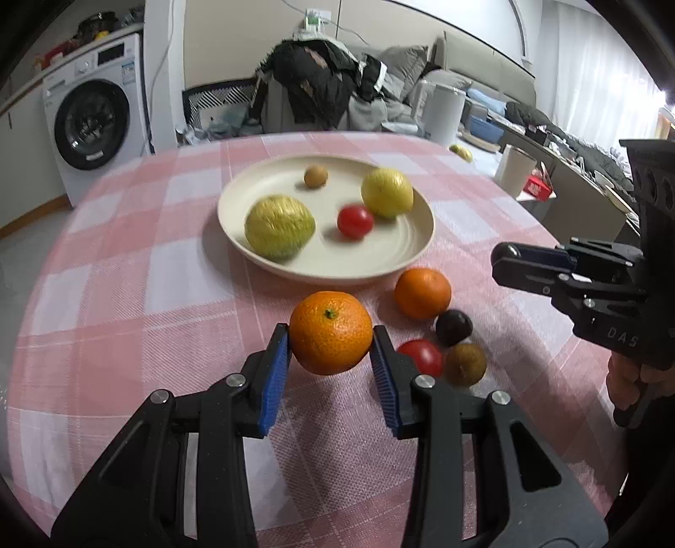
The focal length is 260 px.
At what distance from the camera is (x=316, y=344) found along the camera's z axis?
10.2cm

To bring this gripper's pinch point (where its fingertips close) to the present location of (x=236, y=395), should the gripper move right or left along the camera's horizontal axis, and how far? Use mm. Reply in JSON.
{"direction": "left", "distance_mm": 30}

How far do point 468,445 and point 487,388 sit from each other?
4.3 centimetres

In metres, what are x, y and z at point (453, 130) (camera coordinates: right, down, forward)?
(0.429, -0.465, 0.742)

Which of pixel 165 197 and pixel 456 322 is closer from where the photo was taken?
pixel 456 322

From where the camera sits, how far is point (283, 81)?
0.855 metres

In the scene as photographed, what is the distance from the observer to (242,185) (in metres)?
0.241

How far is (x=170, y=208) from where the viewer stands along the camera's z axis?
240 millimetres

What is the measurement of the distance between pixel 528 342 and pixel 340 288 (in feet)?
0.555

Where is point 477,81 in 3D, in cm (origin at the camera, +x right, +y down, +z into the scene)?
(132.6, -163.9, 161.6)

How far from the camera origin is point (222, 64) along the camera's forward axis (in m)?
1.185

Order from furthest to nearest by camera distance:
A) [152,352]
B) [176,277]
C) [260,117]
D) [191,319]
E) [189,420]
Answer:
[260,117]
[176,277]
[191,319]
[152,352]
[189,420]

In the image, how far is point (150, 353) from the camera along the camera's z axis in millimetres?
132

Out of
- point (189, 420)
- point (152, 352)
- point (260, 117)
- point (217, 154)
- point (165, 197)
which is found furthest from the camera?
point (260, 117)

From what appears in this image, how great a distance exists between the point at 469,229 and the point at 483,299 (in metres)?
0.105

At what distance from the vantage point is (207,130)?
4.239 feet

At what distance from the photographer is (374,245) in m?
0.223

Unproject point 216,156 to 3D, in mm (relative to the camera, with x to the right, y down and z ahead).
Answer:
(-170, -162, 340)

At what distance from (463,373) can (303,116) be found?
42.73 inches

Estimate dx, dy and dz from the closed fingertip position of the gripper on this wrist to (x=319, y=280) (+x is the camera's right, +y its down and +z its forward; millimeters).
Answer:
(-6, -25, 32)

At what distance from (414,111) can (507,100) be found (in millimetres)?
2279

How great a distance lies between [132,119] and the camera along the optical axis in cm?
80.9

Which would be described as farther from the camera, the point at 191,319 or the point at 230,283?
the point at 230,283

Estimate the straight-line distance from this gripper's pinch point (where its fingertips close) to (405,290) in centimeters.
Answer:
6.3

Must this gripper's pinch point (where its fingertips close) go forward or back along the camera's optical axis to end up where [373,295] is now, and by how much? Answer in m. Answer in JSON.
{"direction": "forward", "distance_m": 0.057}

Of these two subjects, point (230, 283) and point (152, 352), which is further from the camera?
point (230, 283)

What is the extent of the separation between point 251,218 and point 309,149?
25.4 cm
